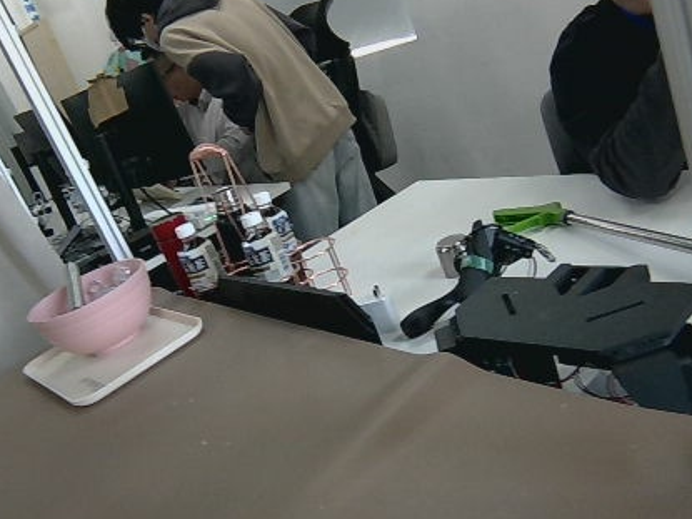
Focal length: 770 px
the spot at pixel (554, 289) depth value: 79.4 centimetres
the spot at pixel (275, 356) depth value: 95.3 centimetres
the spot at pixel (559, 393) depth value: 66.1 centimetres
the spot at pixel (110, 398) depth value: 103.6 centimetres
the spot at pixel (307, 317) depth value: 100.6 centimetres
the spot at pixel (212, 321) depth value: 116.3 centimetres
